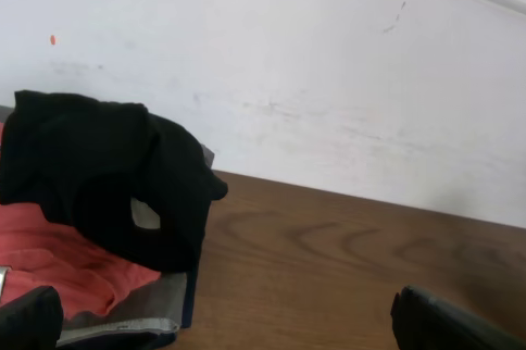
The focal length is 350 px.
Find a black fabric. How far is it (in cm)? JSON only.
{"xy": [92, 153], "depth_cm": 26.8}
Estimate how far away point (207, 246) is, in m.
0.495
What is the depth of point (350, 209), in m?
0.622
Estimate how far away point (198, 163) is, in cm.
37.4
